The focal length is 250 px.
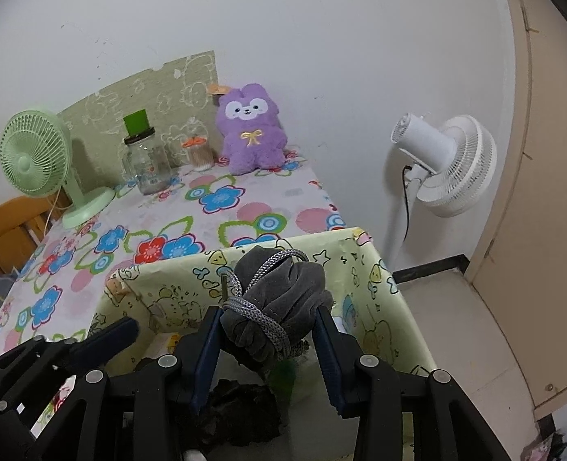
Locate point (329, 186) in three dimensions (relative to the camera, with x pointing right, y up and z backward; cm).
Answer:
(14.1, 13.4, -74.8)

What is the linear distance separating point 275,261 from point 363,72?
2.146 ft

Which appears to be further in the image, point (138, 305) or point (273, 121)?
point (273, 121)

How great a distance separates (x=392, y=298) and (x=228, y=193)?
378mm

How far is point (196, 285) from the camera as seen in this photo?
0.175 meters

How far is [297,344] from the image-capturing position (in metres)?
0.111

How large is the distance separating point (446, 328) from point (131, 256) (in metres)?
1.196

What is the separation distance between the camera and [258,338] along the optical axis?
3.96 inches

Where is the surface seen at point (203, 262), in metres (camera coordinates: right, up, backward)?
(-0.056, -0.022, -0.168)

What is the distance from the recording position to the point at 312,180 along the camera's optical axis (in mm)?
462

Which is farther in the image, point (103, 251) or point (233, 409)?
point (103, 251)

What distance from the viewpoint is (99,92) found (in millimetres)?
452

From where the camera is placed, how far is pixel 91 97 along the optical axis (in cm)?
45.2

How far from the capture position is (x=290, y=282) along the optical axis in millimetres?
118

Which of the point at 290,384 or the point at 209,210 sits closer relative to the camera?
the point at 290,384

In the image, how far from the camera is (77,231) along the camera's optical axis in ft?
1.439

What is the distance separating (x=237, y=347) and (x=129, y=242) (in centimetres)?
36.2

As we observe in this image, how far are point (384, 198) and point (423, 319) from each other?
0.606m

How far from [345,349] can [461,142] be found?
631mm

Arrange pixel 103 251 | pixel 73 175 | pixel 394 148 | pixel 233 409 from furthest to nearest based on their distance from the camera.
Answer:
pixel 394 148 > pixel 73 175 > pixel 103 251 > pixel 233 409

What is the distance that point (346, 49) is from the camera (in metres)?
0.511

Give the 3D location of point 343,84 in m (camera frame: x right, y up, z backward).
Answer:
(0.162, 0.385, -0.570)

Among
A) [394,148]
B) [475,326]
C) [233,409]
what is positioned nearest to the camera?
[233,409]
